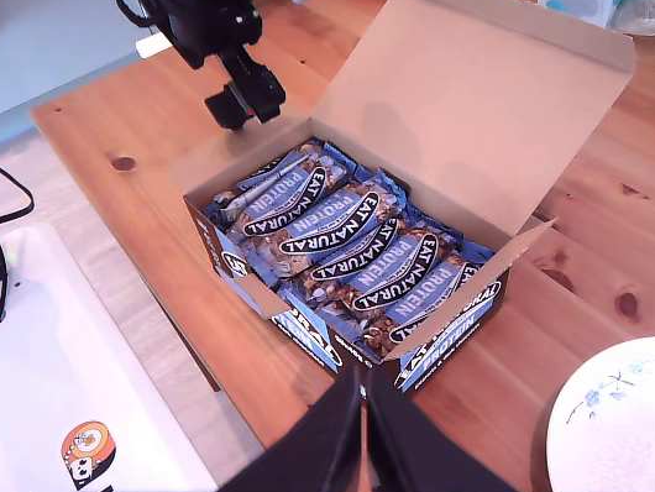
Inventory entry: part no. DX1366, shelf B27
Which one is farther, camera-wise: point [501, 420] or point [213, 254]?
Point [213, 254].
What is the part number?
DX1366
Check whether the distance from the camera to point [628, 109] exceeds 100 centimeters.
Nope.
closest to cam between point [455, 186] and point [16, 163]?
Point [455, 186].
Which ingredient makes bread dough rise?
Yeast
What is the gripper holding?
Nothing visible
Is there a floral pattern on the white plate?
Yes
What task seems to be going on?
Picking snack bars from a box
